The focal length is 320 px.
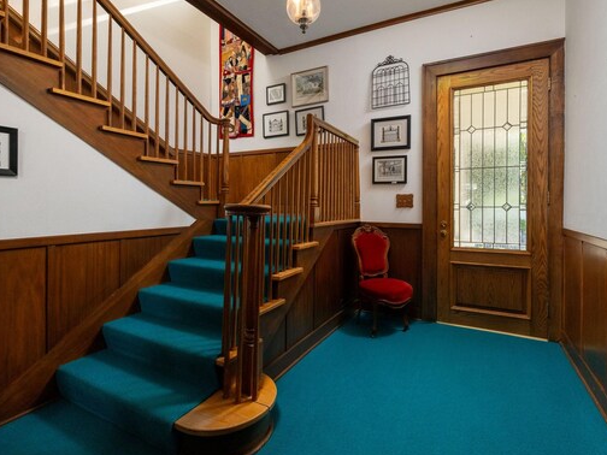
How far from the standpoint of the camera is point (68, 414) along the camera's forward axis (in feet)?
6.41

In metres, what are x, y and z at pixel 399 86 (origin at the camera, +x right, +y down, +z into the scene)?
(1.04, -1.54, 3.38)

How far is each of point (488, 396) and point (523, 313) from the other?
1.30 metres

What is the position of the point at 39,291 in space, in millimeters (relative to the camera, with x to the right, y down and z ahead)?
(-1592, 384, 2018)

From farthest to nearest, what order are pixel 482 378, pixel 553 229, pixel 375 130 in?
pixel 375 130, pixel 553 229, pixel 482 378

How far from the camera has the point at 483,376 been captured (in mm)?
2268

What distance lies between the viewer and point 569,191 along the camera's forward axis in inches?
100

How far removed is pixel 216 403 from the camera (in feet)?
5.72

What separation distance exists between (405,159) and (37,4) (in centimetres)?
376

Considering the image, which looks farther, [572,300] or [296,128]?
[296,128]

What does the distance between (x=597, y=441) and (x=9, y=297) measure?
3.25 metres

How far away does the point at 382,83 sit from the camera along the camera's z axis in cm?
348

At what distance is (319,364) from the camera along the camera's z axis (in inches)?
98.4

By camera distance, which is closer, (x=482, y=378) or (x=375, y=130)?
(x=482, y=378)

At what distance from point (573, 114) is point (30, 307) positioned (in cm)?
402

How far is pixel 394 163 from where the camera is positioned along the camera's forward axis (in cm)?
341

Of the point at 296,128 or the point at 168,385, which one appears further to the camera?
the point at 296,128

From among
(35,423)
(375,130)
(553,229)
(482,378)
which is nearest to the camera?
(35,423)

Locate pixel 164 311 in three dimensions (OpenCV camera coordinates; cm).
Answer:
(-101, 60, 240)

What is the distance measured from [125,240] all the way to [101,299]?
0.44m

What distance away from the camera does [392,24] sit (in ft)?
11.2

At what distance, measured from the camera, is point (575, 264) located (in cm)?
237

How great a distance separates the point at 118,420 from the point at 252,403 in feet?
2.42
